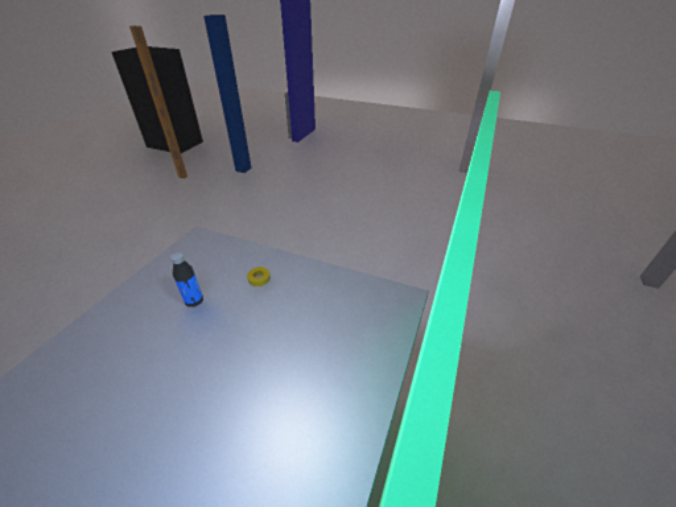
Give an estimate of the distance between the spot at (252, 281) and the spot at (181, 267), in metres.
0.205 m.
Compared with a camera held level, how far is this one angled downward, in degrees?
40°.
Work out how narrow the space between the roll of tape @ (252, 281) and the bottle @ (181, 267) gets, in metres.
0.132 m.
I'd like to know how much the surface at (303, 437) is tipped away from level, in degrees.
0°.
